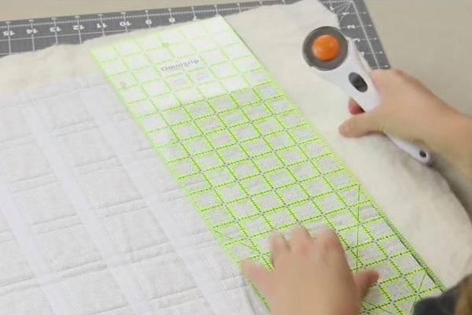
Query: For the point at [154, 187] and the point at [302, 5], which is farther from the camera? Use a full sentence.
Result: In terms of distance to the camera, between the point at [154, 187] and the point at [302, 5] the larger belongs to the point at [302, 5].
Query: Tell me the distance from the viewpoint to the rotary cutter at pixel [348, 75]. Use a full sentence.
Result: The camera is separated from the rotary cutter at pixel [348, 75] by 116.3 cm.
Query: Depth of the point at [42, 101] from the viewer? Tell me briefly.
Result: The depth of the point at [42, 101] is 118.1 cm.
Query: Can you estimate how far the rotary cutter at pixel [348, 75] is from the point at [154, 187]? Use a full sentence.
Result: The real-world distance between the point at [154, 187] and the rotary cutter at pixel [348, 75] is approximately 23.3 cm.
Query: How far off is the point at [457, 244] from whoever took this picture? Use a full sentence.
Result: The distance from the camera to the point at [457, 244] is 108.9 cm.
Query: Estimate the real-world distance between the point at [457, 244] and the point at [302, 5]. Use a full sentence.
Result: The actual distance between the point at [457, 244] and the point at [302, 5] is close to 37.5 cm.
